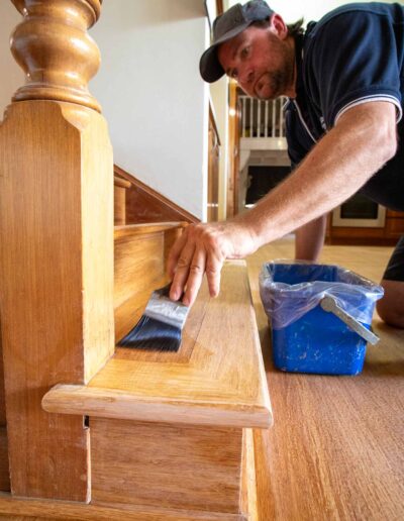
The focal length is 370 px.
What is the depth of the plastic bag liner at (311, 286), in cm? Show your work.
Opposite edges: (259, 292), (383, 292)
Actual size ~ 30.9 cm
Apparent size = 383 - 259 = 124 px
Depth = focal length * actual size / apparent size = 370 * 30.9 / 124 = 92.2 cm
